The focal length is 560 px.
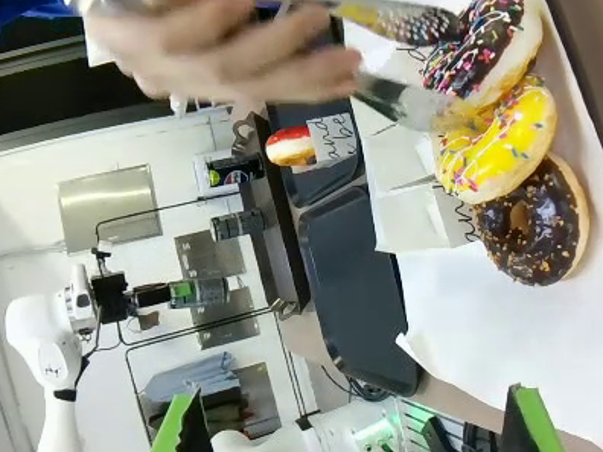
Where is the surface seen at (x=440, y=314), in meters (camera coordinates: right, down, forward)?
(0.128, 0.081, 0.494)

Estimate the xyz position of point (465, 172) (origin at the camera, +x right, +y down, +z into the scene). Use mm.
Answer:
(106, -35, 349)

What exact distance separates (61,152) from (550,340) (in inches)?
121.02

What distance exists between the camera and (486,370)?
442mm

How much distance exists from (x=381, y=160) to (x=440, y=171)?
0.14 m

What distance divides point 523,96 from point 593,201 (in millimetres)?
78

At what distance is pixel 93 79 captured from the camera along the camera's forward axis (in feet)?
10.67

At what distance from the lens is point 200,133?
123.67 inches

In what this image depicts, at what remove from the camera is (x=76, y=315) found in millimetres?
861

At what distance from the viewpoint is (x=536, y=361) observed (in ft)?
1.25

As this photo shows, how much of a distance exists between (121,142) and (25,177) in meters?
0.59

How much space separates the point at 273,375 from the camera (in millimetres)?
3055

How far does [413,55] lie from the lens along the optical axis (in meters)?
0.46

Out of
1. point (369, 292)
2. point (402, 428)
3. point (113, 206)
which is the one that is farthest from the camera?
point (113, 206)

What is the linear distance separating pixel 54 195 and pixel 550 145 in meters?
3.02

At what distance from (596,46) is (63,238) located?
2998mm

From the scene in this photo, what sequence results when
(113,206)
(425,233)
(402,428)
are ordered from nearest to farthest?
(425,233), (402,428), (113,206)

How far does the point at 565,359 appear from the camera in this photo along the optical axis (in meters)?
0.35

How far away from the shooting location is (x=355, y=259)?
68.8 centimetres

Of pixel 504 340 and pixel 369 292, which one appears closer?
pixel 504 340

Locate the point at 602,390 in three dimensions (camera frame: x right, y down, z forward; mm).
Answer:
(199, 108, 320)

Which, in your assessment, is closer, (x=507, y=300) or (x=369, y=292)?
(x=507, y=300)

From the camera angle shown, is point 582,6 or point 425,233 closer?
point 582,6
